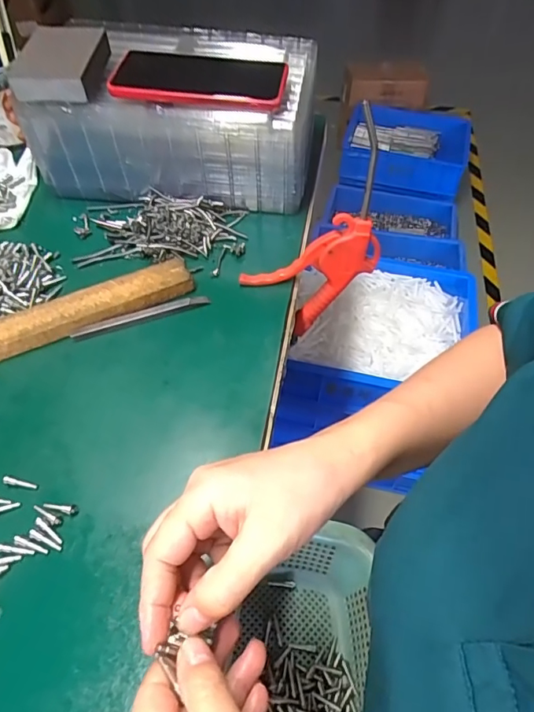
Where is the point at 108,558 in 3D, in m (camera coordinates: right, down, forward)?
(-0.103, 0.132, 0.318)

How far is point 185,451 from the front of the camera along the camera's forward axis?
1.190 ft

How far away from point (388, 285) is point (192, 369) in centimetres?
61.1

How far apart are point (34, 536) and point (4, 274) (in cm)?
23.8

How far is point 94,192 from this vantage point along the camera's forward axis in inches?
20.43

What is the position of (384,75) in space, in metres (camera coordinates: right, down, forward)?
(0.379, -0.904, 1.574)

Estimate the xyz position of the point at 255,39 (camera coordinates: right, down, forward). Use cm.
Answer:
(-1.1, -32.8, 50.9)

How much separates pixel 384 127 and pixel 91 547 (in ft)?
5.319

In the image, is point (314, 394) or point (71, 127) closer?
point (71, 127)

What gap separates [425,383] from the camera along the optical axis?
0.318 m

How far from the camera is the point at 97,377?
400mm

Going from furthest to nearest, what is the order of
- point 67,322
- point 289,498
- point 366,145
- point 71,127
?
point 366,145 > point 71,127 > point 67,322 > point 289,498

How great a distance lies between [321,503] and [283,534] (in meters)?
0.026

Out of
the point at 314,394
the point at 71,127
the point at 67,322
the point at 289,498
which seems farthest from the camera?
the point at 314,394

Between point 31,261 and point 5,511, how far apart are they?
0.240 metres

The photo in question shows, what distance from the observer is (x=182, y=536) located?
237 mm

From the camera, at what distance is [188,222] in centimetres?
48.6

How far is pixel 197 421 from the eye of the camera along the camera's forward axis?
0.379m

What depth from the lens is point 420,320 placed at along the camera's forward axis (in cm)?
86.7

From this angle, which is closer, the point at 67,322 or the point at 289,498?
the point at 289,498

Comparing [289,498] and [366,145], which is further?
[366,145]

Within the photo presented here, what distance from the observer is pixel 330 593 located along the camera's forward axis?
424 millimetres
